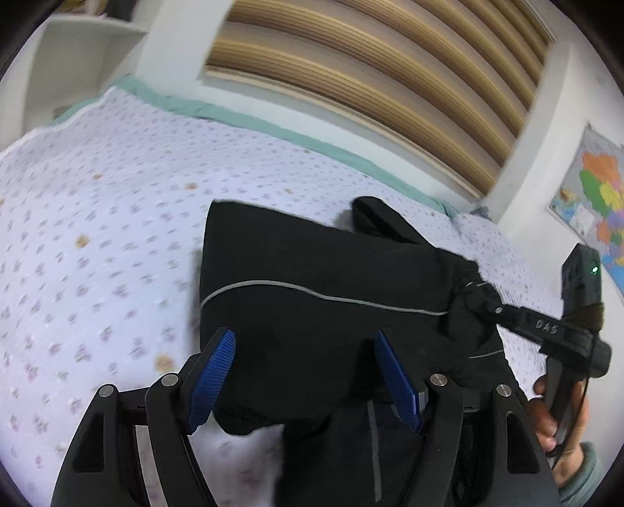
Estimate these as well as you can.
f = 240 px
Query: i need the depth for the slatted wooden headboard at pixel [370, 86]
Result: 28.0 in
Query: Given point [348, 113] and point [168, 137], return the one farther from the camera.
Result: point [348, 113]
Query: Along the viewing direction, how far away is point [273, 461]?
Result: 6.3 in
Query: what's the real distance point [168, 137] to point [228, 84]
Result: 14.7 in
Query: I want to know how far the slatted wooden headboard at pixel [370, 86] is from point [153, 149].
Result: 30.4 in
